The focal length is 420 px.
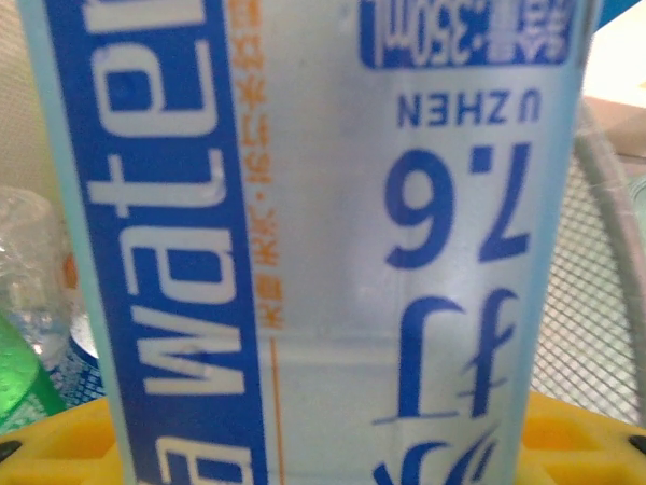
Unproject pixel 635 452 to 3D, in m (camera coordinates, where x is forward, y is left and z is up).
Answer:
(0.064, -0.047, -0.031)

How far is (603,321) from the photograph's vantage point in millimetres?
128

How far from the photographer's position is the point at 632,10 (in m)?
0.343

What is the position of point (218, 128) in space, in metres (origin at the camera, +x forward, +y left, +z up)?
(0.049, 0.012, 0.013)

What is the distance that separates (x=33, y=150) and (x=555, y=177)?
24.8 cm

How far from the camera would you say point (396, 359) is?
0.183 feet

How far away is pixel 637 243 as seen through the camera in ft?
0.413

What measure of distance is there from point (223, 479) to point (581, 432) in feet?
0.202

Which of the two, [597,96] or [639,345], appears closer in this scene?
[639,345]

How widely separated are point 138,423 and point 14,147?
210mm

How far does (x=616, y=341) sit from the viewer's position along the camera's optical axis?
4.92 inches

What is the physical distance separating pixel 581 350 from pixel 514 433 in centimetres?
8.6

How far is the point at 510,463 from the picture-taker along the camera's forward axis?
0.062 metres

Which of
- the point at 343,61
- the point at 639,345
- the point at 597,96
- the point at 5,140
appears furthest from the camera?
the point at 597,96

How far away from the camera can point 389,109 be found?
0.048 meters

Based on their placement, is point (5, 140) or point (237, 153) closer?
point (237, 153)

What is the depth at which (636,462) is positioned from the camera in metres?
0.064

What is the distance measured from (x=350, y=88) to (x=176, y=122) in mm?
21

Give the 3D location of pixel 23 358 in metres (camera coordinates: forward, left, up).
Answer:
(0.129, 0.093, -0.036)

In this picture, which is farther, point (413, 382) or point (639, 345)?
point (639, 345)

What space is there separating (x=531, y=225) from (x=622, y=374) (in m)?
0.100

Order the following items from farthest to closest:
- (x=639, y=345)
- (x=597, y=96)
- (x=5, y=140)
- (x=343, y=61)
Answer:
(x=597, y=96)
(x=5, y=140)
(x=639, y=345)
(x=343, y=61)

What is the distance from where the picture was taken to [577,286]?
13.4 centimetres
